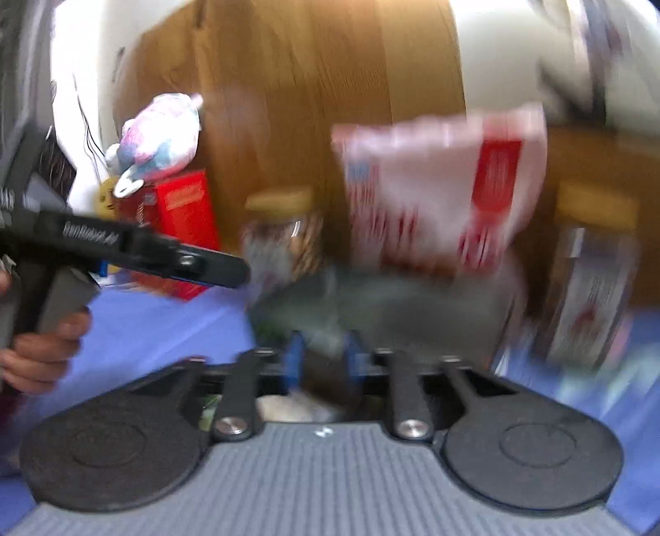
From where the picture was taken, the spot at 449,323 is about 0.208 metres away.
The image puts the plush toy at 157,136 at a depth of 0.376 metres.
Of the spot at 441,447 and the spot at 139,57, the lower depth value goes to the spot at 441,447.
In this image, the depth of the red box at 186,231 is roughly 0.448 metres.
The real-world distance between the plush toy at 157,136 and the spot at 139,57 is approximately 0.327 metres.
